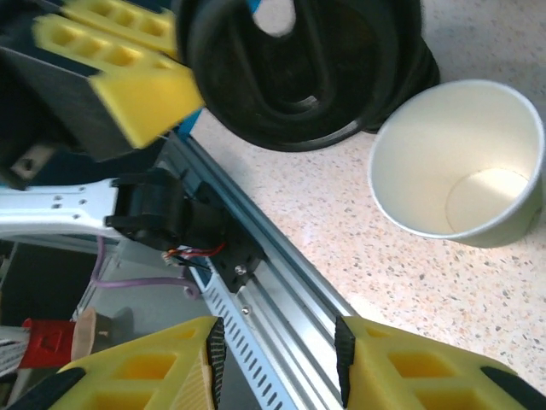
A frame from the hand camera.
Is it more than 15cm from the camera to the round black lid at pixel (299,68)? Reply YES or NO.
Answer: NO
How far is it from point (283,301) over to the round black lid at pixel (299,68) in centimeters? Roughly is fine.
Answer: 30
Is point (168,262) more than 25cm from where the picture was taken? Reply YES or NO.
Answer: YES
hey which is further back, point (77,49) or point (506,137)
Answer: point (506,137)
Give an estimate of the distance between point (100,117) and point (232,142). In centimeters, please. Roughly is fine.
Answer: 40
